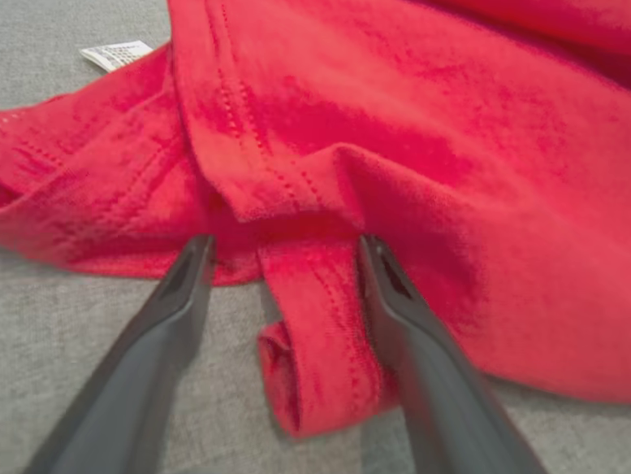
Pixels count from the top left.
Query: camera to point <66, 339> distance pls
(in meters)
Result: I'd estimate 0.078 m.
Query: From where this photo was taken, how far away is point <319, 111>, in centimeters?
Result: It's about 9.9 cm away.
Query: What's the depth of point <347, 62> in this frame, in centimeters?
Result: It's roughly 11.2 cm from the lens.
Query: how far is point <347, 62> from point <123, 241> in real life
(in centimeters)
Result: Best guess: 7.7 cm.
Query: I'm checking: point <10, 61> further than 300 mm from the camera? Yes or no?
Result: No
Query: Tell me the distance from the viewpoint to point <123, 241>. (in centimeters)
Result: 8.9 cm, roughly.
